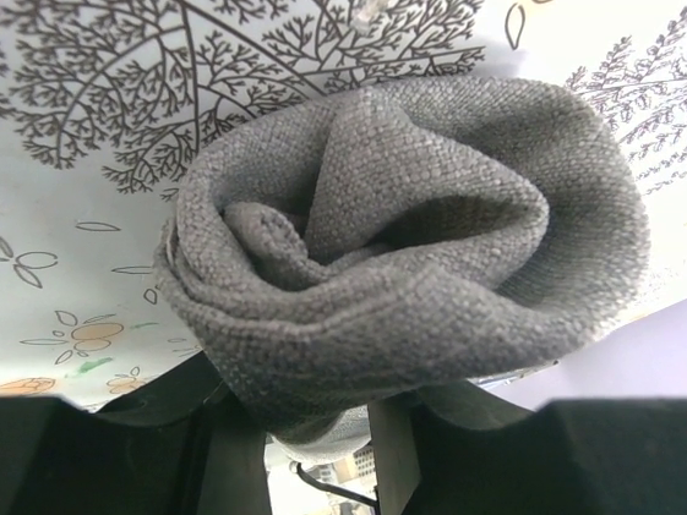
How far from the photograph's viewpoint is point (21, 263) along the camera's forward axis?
0.287 feet

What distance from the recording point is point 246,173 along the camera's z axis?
0.08m

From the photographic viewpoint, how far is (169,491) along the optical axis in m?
0.05

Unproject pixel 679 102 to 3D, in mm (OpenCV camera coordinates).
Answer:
(81, -37, 118)

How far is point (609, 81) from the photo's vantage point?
0.10 m

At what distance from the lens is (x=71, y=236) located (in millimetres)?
86

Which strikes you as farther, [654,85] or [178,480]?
[654,85]

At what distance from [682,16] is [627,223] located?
43mm

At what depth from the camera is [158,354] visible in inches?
6.10

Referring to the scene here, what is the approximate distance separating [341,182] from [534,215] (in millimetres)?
31

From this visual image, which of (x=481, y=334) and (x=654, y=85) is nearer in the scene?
(x=481, y=334)

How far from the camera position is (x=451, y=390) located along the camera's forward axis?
82 mm

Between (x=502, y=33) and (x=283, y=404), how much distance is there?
69 millimetres

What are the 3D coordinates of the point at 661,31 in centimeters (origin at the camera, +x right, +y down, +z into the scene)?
(5.9, -4.2, 9.0)

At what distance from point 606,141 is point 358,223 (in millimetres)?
43

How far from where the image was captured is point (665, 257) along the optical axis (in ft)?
0.93

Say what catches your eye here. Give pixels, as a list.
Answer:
- napkin [404,240]
